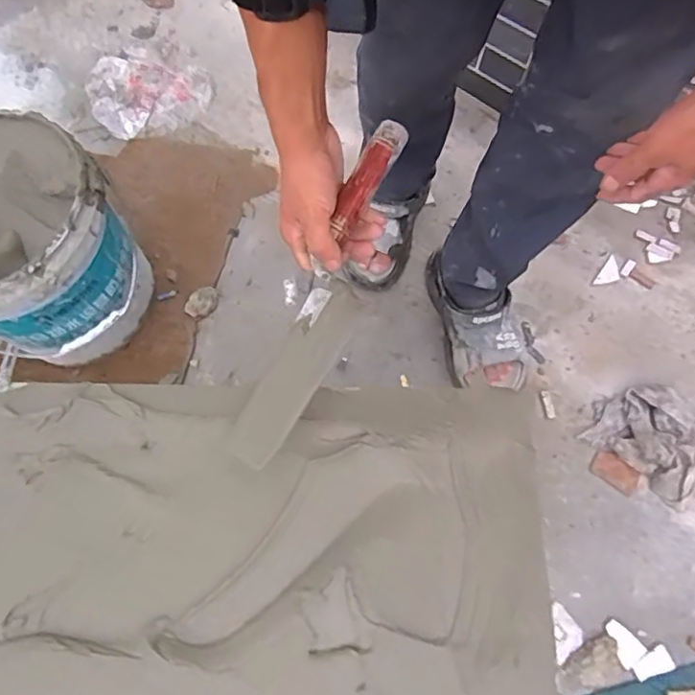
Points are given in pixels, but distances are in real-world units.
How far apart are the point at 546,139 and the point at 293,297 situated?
55.0cm

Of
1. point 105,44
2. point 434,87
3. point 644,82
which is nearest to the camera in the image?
point 644,82

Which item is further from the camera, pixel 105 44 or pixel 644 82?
pixel 105 44

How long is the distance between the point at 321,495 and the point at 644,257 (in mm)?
805

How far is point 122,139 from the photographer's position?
1254mm

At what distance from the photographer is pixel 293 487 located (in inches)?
22.84

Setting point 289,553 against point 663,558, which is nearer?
point 289,553

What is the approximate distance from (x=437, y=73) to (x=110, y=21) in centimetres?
113.3

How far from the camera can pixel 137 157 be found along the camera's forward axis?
1246mm

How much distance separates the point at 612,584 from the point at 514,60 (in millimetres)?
951

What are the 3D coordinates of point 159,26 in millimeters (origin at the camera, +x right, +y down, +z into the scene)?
(-457, -782, 1362)

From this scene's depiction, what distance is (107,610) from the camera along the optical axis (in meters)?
0.55

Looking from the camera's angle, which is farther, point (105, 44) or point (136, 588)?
point (105, 44)

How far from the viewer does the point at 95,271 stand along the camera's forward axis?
0.90m

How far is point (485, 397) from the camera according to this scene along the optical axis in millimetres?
607

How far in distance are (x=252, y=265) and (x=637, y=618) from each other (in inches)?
32.56

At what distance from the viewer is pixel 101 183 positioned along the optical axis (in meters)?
0.84

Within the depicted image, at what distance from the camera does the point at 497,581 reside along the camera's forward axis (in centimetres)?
53.3

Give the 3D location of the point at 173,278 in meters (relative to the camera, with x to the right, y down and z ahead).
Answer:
(-0.340, -0.138, 1.135)

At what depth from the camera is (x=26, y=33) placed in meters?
1.36

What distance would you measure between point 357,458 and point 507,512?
0.14 metres

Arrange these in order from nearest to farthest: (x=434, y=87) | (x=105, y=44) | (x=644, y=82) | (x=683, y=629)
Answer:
(x=644, y=82), (x=434, y=87), (x=683, y=629), (x=105, y=44)

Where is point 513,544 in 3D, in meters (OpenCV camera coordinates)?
(0.143, 0.168, 0.543)
